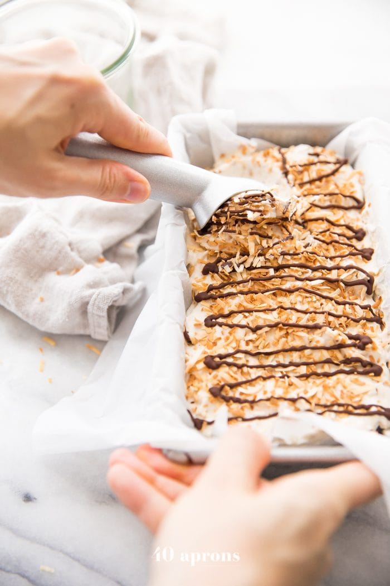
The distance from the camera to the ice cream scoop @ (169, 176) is 0.502m.
